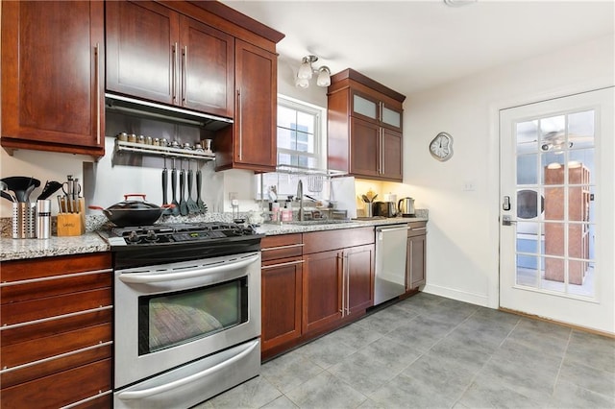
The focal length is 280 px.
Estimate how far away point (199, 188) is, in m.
2.25
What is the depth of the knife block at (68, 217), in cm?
158.7
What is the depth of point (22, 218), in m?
1.47
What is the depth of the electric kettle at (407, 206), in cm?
357.0
